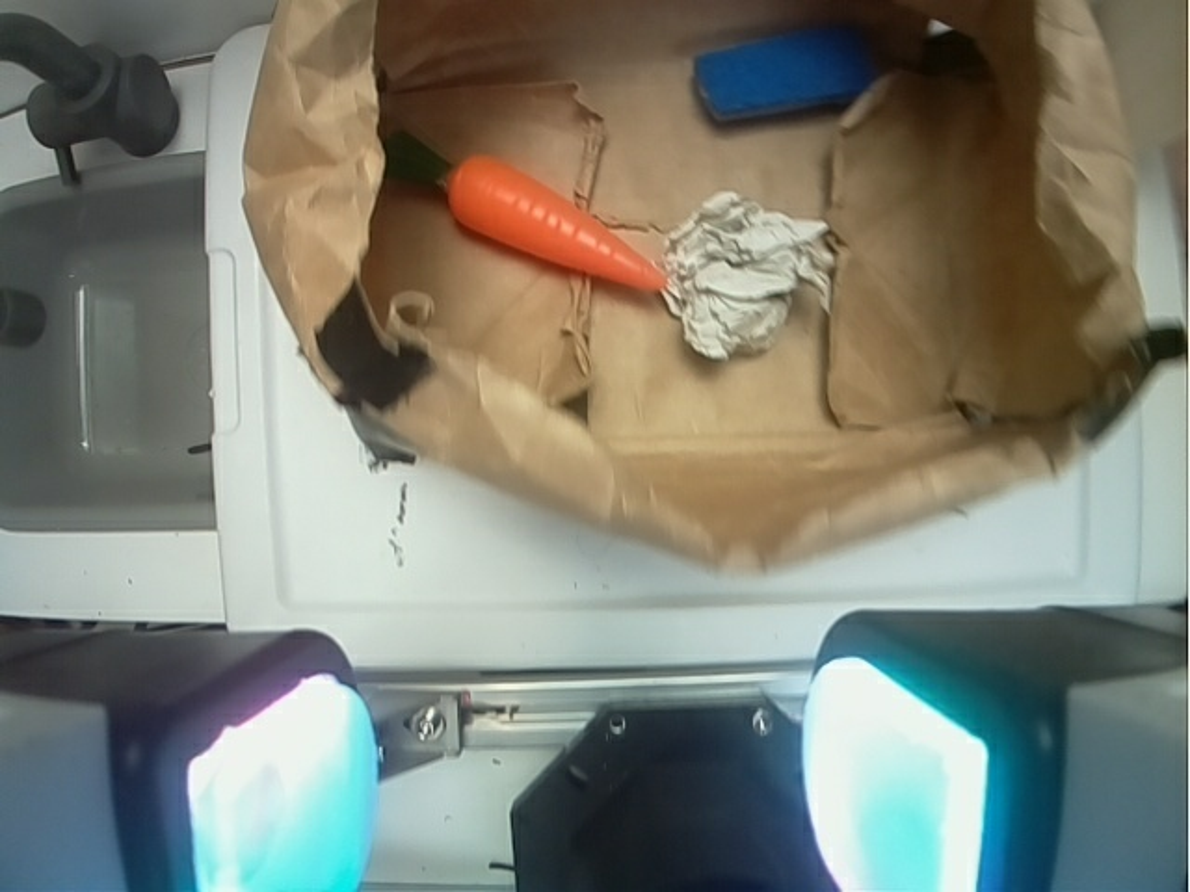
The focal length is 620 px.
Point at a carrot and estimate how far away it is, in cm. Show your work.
Pixel: (497, 199)
Opposite edges: (449, 177), (665, 285)
Span in pixels = sqrt((665 - 449)^2 + (285 - 177)^2) = 241 px
Real span: about 9.8 cm
Distance from the camera = focal length * real span / span in pixels = 620 * 9.8 / 241 = 25.2 cm
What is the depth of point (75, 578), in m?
0.30
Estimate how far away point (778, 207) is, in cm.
26.0
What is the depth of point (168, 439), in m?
0.36
